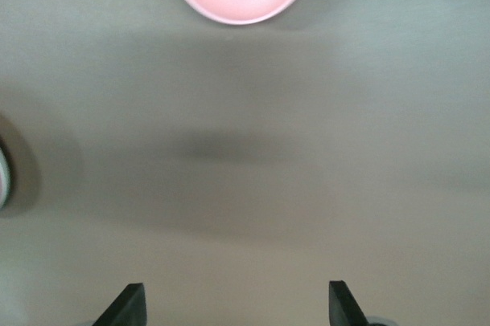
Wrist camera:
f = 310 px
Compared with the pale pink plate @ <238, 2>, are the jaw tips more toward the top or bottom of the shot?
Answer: bottom
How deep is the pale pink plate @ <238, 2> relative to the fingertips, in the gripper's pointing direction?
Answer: 17.7 centimeters
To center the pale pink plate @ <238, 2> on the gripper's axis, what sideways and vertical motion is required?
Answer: 0.9 centimeters left / 21.4 centimeters up
